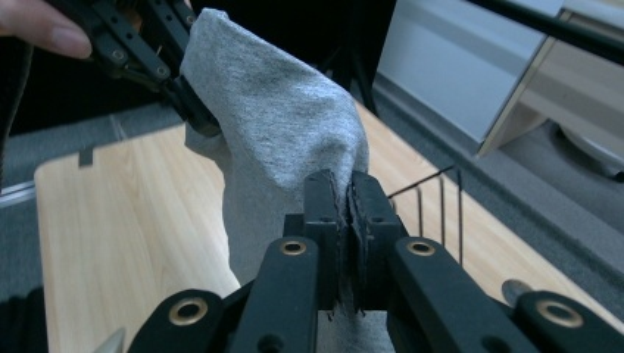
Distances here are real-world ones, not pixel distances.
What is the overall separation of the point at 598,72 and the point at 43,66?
195.4 centimetres

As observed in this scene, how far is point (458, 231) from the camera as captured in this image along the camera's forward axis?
1.604ft

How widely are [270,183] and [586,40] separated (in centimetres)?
101.0

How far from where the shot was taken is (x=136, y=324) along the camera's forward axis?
1.185ft

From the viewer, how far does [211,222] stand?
464mm

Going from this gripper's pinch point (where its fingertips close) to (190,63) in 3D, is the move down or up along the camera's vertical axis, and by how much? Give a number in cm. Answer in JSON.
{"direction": "up", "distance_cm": 6.6}

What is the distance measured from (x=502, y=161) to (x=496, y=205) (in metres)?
0.310

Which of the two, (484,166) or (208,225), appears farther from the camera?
(484,166)

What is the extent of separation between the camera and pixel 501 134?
58.52 inches

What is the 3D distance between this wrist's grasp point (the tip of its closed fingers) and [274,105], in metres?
0.048

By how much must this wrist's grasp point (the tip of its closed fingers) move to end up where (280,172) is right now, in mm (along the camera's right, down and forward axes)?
(-21, -8, 11)

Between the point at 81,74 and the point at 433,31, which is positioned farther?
the point at 433,31

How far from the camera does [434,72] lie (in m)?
1.560

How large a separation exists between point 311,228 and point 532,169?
175.3cm

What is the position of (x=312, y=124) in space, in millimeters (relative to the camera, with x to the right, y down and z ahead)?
(1, -21, 127)

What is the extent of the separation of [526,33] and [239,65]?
1412mm

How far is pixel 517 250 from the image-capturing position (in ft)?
1.544

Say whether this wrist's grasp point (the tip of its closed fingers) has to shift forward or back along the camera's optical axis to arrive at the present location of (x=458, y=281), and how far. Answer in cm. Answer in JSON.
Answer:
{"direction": "back", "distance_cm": 5.4}

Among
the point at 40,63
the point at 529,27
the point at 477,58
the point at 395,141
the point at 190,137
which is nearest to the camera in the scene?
the point at 190,137

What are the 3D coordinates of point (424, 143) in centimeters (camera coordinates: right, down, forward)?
(56.0, -16.3, 158.1)

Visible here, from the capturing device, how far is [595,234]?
1.250m

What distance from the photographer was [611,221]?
130.3cm

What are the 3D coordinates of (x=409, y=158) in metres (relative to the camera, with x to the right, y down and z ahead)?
(0.184, -0.034, 0.598)

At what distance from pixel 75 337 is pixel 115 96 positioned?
1322 mm

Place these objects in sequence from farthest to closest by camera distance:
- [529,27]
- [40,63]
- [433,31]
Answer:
[433,31]
[40,63]
[529,27]

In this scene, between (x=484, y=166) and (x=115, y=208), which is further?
(x=484, y=166)

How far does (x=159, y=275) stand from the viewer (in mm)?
403
